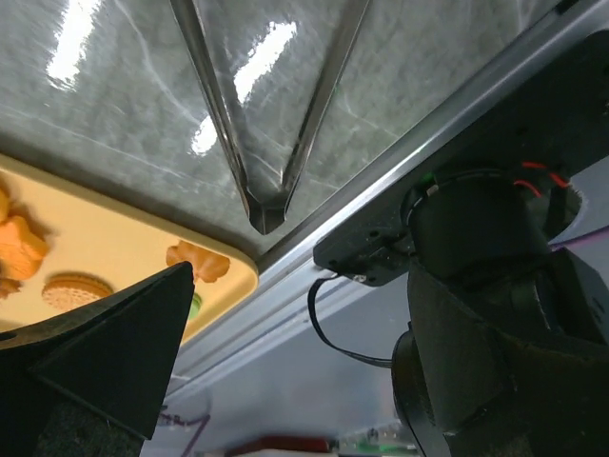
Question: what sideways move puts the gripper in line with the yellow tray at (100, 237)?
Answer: 0.132 m left

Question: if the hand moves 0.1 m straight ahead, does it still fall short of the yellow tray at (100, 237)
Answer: No

